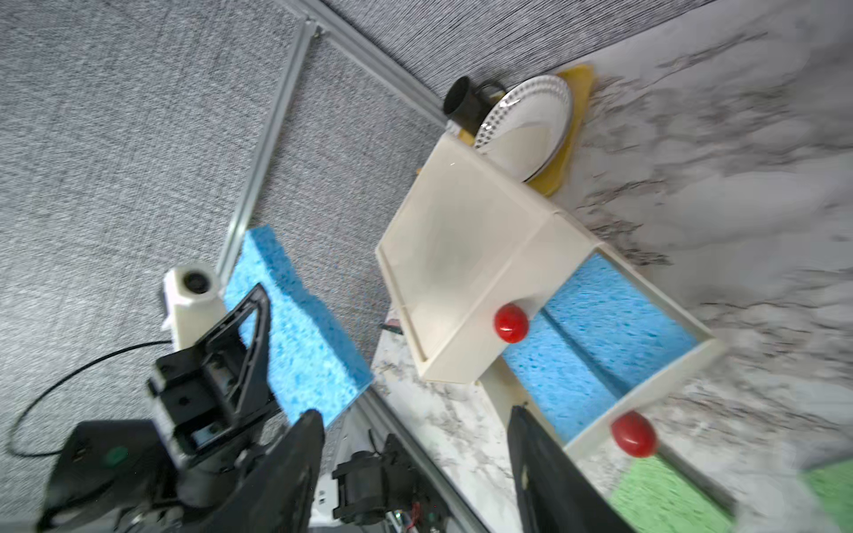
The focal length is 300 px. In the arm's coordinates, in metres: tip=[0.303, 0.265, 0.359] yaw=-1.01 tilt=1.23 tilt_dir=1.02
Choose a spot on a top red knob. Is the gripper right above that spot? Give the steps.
Top red knob: pixel (511, 319)
Where the gripper would land: (707, 448)
Offset right in the image ≈ -0.054 m
Offset up in the image ≈ 0.085 m
Image right, in the arm's axes = (cos(yaw), sin(yaw)) = (cos(-1.01), sin(-1.01)) = (0.532, -0.847)
Image up, in the arm's axes = (-sin(yaw), cos(yaw)) = (0.847, 0.532)
Move = offset right × image right + offset up × image up = -0.054 × (0.532, -0.847) + 0.085 × (0.847, 0.532) = (0.043, 0.091) m
New position = tip + move = (0.303, 0.265) + (0.043, 0.091) = (0.346, 0.356) m
Distance to move = √(0.043² + 0.091²) = 0.101 m
Lined up (within 0.02 m)? 0.101 ≥ 0.02, so no
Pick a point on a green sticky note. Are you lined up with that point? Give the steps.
Green sticky note: pixel (655, 500)
Where the gripper would land: (707, 448)
Offset right in the image ≈ -0.049 m
Offset up in the image ≈ -0.039 m
Image right, in the arm's axes = (cos(yaw), sin(yaw)) = (cos(-1.01), sin(-1.01)) = (0.532, -0.847)
Image up, in the arm's axes = (-sin(yaw), cos(yaw)) = (0.847, 0.532)
Move = offset right × image right + offset up × image up = -0.049 × (0.532, -0.847) + (-0.039) × (0.847, 0.532) = (-0.059, 0.021) m
New position = tip + move = (0.303, 0.265) + (-0.059, 0.021) = (0.244, 0.286) m
Distance to move = √((-0.059)² + 0.021²) = 0.063 m
Lined up (within 0.02 m)? 0.063 ≥ 0.02, so no
